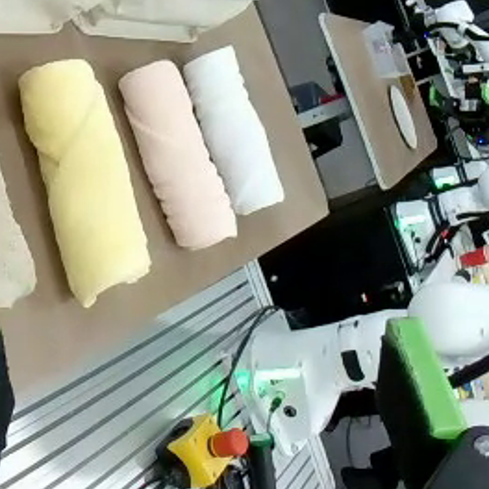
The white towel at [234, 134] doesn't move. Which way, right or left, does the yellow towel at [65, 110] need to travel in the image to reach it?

right

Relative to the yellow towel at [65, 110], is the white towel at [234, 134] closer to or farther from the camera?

farther

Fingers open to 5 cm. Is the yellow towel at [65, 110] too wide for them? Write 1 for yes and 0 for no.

1

